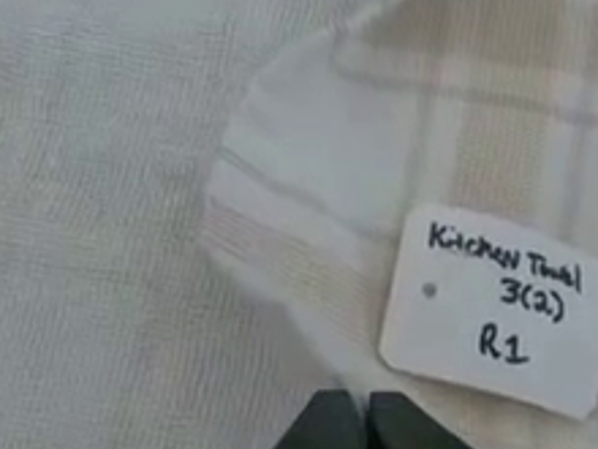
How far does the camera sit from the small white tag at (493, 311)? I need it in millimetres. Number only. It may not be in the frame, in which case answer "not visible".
184
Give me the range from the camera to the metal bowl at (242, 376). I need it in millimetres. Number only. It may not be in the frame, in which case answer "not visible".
not visible
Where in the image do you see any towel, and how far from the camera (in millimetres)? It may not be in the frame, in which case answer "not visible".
(297, 368), 186 mm
